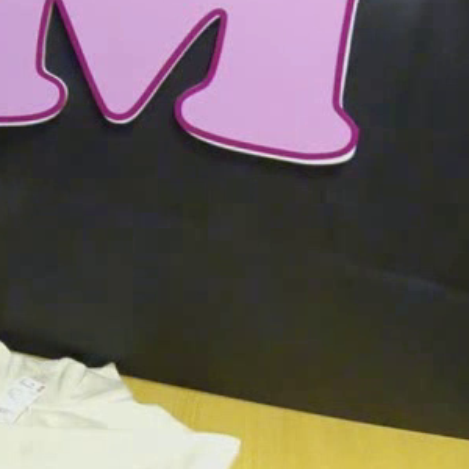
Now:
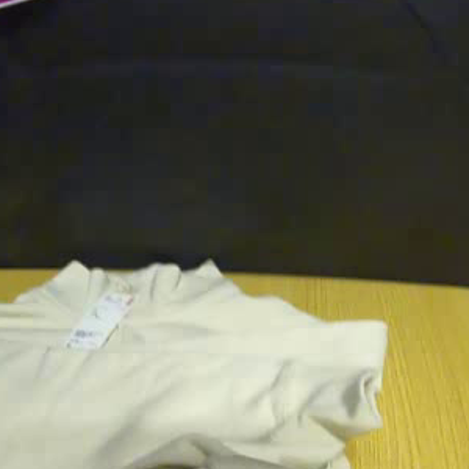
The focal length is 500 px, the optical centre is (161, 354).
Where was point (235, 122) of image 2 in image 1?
[154, 260]
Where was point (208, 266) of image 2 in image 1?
[109, 368]
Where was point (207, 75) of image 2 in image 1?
[142, 220]
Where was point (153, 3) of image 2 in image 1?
[117, 150]
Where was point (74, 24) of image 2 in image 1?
[49, 151]
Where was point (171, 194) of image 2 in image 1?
[89, 304]
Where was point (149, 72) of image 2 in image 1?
[97, 208]
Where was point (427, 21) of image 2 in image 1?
[332, 203]
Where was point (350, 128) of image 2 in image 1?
[246, 280]
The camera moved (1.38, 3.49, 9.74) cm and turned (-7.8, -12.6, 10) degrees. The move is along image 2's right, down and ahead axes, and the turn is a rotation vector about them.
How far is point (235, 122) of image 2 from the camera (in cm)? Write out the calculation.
Same point in image 1: (154, 260)
Lens distortion: too large to triangulate
Depth ≈ 35.4 cm
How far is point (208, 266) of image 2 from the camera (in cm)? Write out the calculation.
Same point in image 1: (109, 368)
Lens distortion: too large to triangulate
Depth ≈ 51.6 cm
